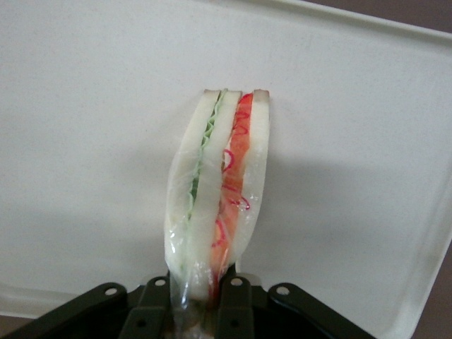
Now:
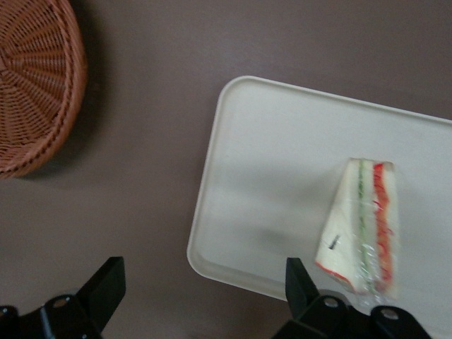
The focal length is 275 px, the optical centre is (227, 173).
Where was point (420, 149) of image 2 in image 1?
[309, 67]
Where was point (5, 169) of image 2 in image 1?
out of view
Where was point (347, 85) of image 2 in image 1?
out of view
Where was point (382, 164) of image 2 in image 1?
[252, 95]
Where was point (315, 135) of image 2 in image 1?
[141, 54]
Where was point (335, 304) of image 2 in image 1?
on the gripper
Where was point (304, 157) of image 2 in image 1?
[130, 93]
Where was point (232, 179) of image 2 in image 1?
[15, 143]
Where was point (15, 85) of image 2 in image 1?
out of view
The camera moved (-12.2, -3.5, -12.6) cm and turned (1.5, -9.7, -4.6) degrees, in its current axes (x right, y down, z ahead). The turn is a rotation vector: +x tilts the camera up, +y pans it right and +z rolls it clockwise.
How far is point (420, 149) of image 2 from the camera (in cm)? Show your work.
Match in image 1: (309, 67)
Lens distortion: small
With the camera's turn undone = (309, 67) rotated by (-1.5, 9.7, 4.6) degrees = (371, 77)
Disparity in y = 77 - 149 = -72 px
Pixels from centre = 77 - 173 = -96 px
Depth = (focal length * move down - pixels from centre * move ahead) / disparity = (275 * (-3.5) - (-96) * (-12.6)) / (-72) = (-962.5 - 1209.6) / (-72) = -2172.1 / (-72) = 30.2 cm
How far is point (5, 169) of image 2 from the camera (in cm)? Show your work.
Match in image 1: out of view, so can't triangulate
Estimated depth: about 33.6 cm
